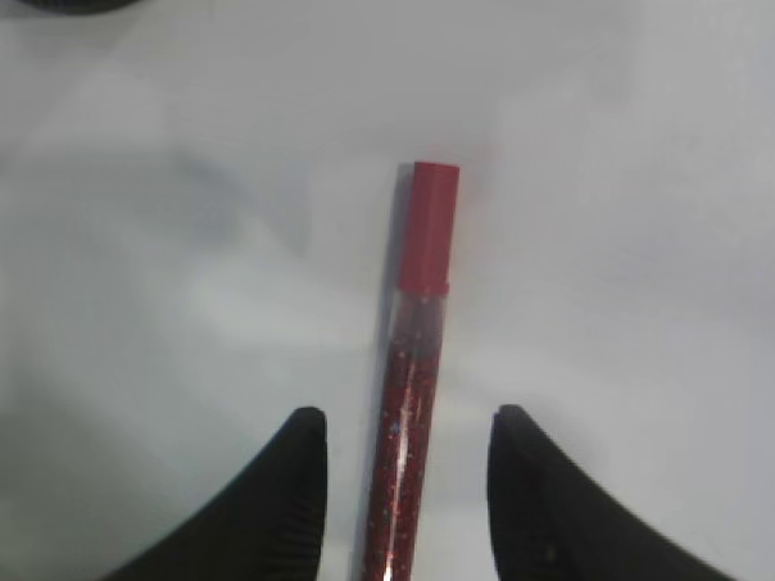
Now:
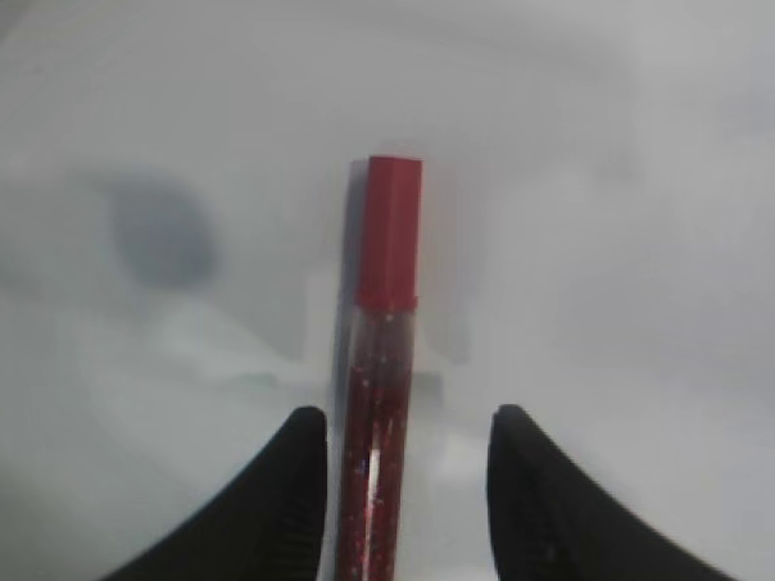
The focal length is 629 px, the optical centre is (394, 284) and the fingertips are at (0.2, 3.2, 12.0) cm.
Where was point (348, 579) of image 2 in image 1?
[379, 518]
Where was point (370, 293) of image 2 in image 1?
[409, 279]
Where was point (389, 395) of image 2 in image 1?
[421, 366]
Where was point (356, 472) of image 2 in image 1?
[391, 429]
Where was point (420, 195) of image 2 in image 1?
[456, 198]
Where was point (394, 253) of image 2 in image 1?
[431, 245]
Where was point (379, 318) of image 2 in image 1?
[416, 300]
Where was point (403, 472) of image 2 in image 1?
[431, 432]
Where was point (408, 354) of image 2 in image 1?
[439, 331]
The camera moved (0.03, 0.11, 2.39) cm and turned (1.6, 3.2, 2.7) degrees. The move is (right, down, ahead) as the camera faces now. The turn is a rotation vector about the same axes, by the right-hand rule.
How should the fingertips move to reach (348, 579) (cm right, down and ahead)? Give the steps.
Same point in image 1: (379, 518)
Lens distortion: small
Without the rotation = (379, 518) rotated by (-1.6, -3.2, -2.7) degrees = (355, 540)
Disparity in y = 540 - 579 = -39 px
Pixels from centre = 540 - 284 = 256 px
Depth = (focal length * move down - pixels from centre * move ahead) / disparity = (629 * 0.11 - 256 * 2.39) / (-39) = (69.19 - 611.84) / (-39) = -542.65 / (-39) = 13.9 cm
Right of the camera = (x - centre x) * depth / focal length = (348 - 394) * 13.9 / 629 = -1.0 cm
Down from the camera = (y - centre y) * depth / focal length = (579 - 284) * 13.9 / 629 = 6.5 cm
Offset = (right, down, depth) - fingertips = (-1.0, 6.5, 13.9) - (0.2, 3.2, 12.0) = (-1.2, 3.3, 1.9) cm
Is that point where the fingertips would close? no
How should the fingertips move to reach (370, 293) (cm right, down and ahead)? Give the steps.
Same point in image 1: (409, 279)
Lens distortion: small
Without the rotation = (409, 279) rotated by (-1.6, -3.2, -2.7) degrees = (374, 297)
Disparity in x = 374 - 370 = 4 px, too small to triangulate
Estimated depth ≈ 13.7 cm
Right of the camera = (x - centre x) * depth / focal length = (370 - 394) * 13.7 / 629 = -0.5 cm
Down from the camera = (y - centre y) * depth / focal length = (293 - 284) * 13.7 / 629 = 0.2 cm
Offset = (right, down, depth) - fingertips = (-0.5, 0.2, 13.7) - (0.2, 3.2, 12.0) = (-0.7, -3.0, 1.7) cm
Is that point where the fingertips would close? no
